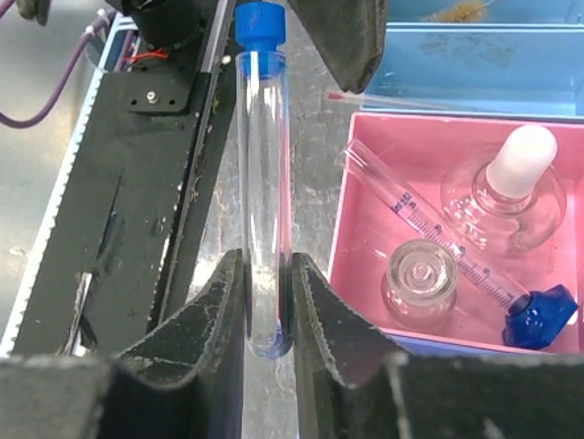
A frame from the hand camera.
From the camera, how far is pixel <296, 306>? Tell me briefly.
Somewhere near 4.2 inches.

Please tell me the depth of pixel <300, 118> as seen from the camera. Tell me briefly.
Looks like 18.0 inches.

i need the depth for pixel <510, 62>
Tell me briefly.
Roughly 15.5 inches.

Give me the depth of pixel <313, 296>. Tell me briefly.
4.3 inches or so.

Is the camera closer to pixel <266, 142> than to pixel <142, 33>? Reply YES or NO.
YES

